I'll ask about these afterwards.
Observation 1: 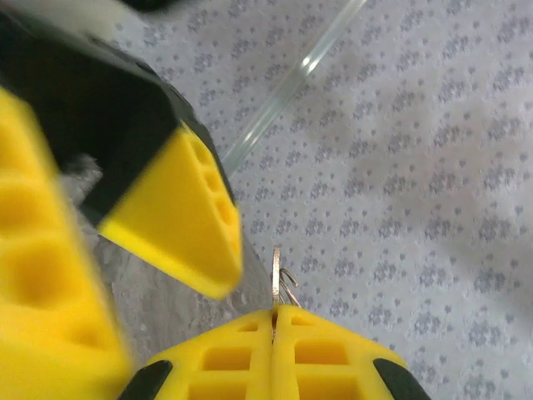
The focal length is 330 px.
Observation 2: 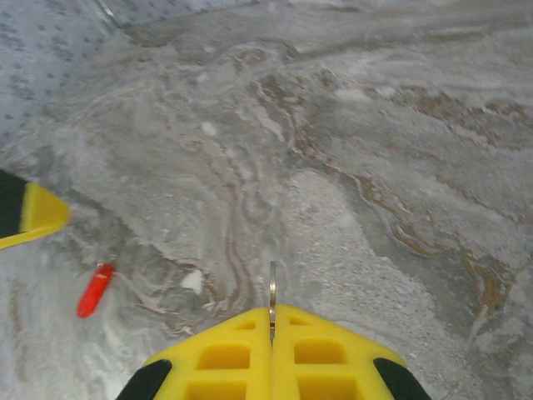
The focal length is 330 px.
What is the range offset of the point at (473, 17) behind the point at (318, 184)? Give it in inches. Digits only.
1.6
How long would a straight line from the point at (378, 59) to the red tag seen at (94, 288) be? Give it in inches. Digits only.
13.5
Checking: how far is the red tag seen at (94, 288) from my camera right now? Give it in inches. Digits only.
11.1
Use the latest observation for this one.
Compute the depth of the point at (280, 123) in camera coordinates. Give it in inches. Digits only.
12.7
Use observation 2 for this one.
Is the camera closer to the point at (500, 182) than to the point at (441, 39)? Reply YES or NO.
YES.
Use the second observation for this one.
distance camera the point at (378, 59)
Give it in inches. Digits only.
12.7
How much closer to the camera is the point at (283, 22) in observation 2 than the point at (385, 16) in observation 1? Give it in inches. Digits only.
10.9
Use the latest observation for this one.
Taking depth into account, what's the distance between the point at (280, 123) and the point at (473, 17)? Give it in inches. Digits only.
8.2
